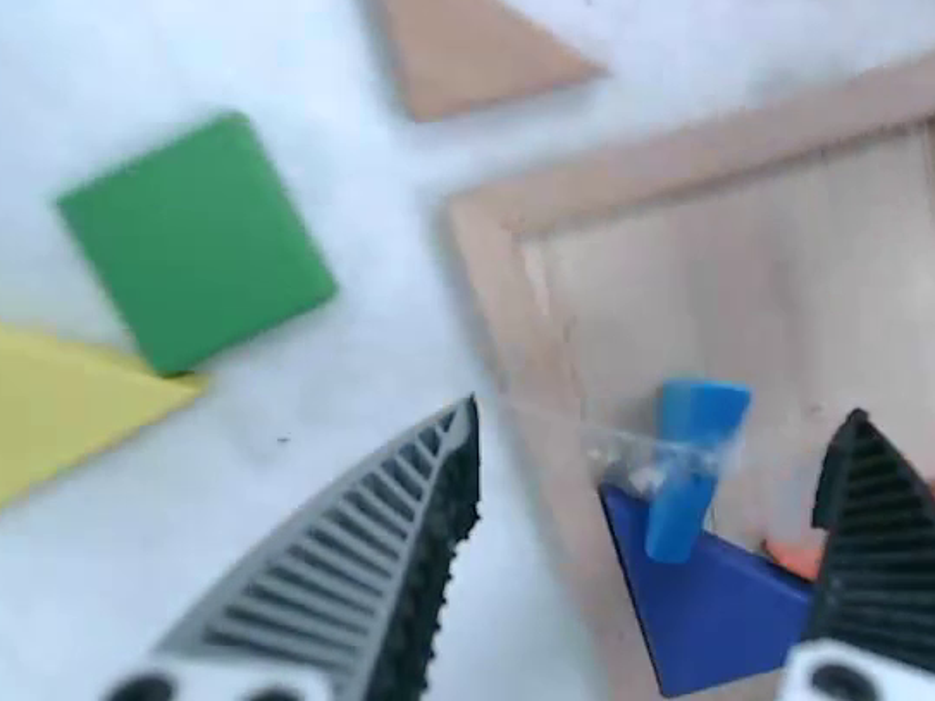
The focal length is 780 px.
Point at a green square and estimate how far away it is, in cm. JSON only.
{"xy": [198, 245], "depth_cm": 13.5}
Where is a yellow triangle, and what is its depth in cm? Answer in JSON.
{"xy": [55, 400], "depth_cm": 14.3}
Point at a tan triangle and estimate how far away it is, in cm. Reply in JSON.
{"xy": [469, 54], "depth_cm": 13.0}
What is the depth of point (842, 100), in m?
0.137
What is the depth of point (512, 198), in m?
0.141
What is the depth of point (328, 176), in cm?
14.2
